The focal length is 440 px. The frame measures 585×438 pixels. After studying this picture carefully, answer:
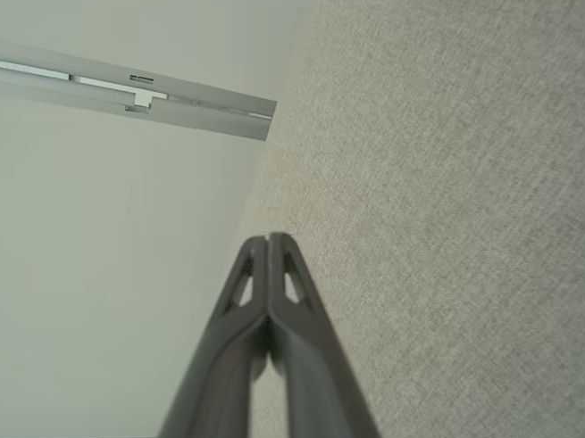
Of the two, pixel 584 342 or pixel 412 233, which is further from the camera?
pixel 412 233

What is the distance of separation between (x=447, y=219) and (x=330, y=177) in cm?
11.0

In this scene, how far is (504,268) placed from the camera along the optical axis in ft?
0.526

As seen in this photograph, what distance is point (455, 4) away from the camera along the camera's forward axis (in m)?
0.201

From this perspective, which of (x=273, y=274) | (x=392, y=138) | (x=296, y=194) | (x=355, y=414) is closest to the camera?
(x=355, y=414)

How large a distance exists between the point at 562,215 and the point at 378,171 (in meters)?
0.102

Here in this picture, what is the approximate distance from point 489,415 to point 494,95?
0.116m

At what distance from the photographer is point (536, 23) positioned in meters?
0.162

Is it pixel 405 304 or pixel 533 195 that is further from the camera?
pixel 405 304

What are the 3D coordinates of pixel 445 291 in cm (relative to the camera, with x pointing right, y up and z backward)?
(6.0, -2.9, -18.2)

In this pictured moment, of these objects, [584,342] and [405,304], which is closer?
[584,342]

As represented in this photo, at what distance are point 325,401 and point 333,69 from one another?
0.279 metres

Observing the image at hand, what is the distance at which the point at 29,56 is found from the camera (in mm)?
530

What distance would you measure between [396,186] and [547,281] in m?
0.087

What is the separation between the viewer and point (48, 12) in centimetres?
52.4

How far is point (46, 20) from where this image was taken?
1.727ft

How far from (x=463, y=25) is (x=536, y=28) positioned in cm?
3.9

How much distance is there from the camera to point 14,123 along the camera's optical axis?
563 millimetres

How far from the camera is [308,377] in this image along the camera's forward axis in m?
0.068

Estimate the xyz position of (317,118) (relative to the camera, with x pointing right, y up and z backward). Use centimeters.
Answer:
(1.7, 7.3, -32.2)

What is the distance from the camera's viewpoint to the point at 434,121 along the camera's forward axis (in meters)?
0.202

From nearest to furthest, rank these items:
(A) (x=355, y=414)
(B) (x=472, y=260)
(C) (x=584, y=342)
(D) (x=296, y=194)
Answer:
(A) (x=355, y=414) → (C) (x=584, y=342) → (B) (x=472, y=260) → (D) (x=296, y=194)

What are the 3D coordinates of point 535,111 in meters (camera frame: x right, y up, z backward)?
(0.082, 0.037, -0.157)
